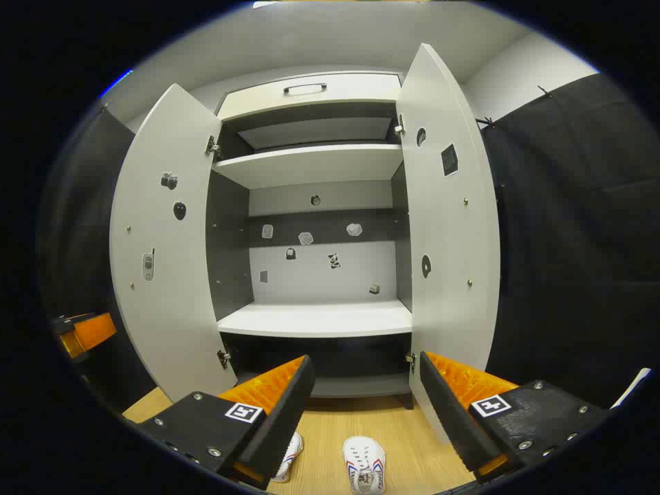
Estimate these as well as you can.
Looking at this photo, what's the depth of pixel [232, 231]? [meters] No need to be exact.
0.64 meters
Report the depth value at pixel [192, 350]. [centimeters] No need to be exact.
35 centimeters
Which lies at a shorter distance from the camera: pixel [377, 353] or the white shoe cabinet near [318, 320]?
The white shoe cabinet near [318, 320]
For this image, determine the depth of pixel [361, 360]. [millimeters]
592 millimeters
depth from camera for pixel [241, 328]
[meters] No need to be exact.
0.46 meters
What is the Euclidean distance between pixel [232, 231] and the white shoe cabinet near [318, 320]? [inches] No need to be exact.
16 inches
